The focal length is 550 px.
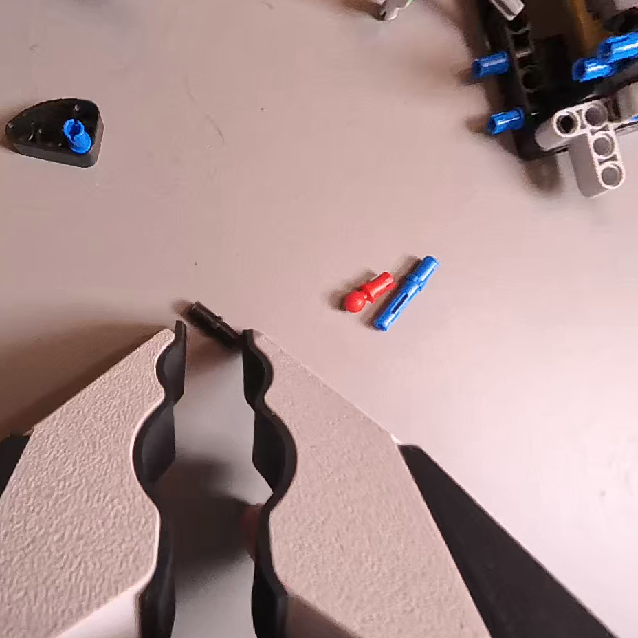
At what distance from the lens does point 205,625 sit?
0.143m

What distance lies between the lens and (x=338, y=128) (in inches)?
6.71

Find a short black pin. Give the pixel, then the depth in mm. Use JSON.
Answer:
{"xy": [212, 322], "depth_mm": 149}

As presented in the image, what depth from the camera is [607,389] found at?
17.8 centimetres

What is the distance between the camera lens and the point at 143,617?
0.206 feet

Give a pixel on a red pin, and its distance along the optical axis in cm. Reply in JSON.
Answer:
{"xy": [366, 293], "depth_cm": 16.1}

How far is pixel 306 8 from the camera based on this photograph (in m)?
0.173

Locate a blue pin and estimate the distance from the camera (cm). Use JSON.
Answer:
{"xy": [405, 293], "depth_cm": 16.3}

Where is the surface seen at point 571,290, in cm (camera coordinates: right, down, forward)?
(7.0, -0.6, 18.0)

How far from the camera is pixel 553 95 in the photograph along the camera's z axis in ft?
0.581

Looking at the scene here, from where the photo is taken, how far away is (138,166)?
0.156 m

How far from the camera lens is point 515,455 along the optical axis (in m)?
0.169

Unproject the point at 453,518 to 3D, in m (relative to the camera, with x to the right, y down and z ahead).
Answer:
(0.018, 0.030, 0.082)
